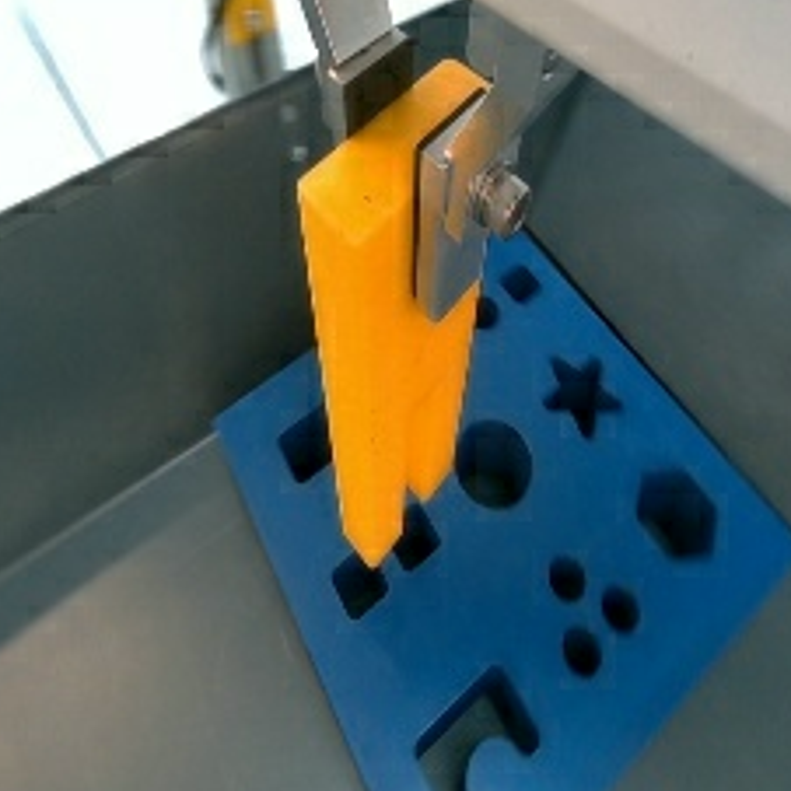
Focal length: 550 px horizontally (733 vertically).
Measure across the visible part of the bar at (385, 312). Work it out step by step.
Actual size ≈ 16.2 cm
Edge pixels: (378, 565), (392, 103)
Size in the image = √((392 − 378)² + (565 − 103)²) = 462 px
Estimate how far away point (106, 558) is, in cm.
33.6
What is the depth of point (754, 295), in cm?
34.3
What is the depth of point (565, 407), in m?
0.352
